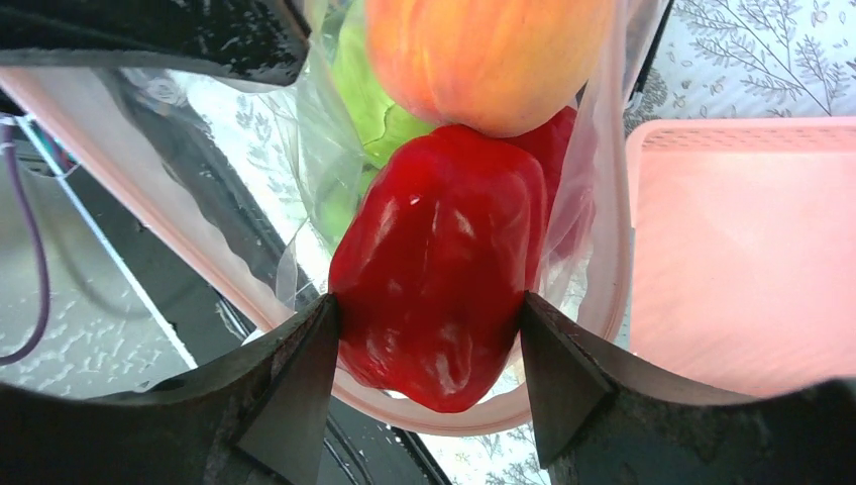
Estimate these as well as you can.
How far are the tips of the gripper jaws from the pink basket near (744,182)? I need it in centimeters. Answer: 31.0 cm
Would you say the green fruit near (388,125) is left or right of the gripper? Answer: left
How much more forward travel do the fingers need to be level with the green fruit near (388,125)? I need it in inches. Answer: 2.3 in
